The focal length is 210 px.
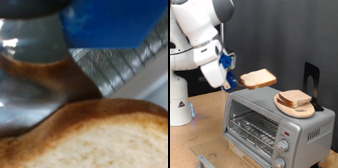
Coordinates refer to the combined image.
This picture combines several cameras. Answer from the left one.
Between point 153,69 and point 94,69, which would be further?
point 94,69

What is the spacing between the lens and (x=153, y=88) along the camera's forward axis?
7.46 inches

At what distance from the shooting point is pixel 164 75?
188mm

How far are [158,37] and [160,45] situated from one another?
1.4 cm

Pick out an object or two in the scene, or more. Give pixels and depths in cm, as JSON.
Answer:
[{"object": "rack", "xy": [130, 61], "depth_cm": 35.9}]

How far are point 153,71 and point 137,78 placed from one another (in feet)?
0.051

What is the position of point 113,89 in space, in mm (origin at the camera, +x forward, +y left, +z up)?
(373, -51, -9)

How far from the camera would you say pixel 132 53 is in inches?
13.89

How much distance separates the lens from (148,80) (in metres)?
0.192

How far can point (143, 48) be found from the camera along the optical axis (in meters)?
0.352

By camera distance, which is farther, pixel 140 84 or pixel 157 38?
pixel 157 38

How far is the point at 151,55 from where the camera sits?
0.359 meters

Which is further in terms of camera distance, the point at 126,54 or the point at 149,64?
the point at 126,54

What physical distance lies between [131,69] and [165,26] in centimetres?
8.6

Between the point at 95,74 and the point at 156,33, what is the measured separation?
0.118m

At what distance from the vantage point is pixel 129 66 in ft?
1.185

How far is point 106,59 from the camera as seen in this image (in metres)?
0.349

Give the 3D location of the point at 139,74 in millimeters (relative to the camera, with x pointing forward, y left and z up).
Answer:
(199, -52, 9)
